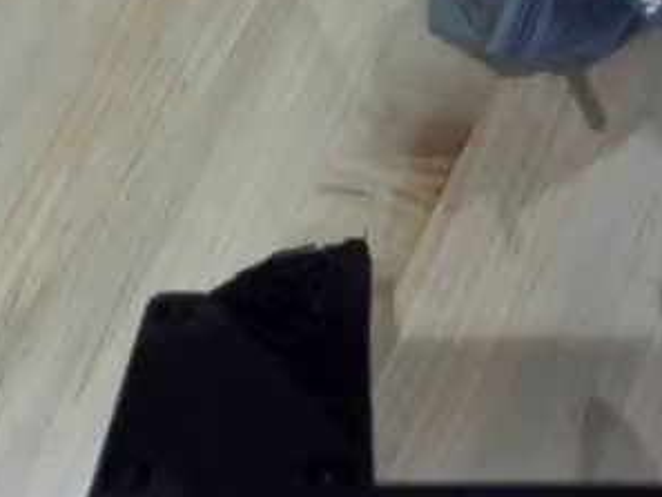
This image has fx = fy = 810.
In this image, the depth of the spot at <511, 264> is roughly 299 millimetres.
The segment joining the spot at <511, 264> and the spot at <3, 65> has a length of 230 millimetres.
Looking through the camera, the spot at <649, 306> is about 288 millimetres away.
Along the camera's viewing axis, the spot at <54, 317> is 326 millimetres out.
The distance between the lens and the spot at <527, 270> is 297 millimetres.
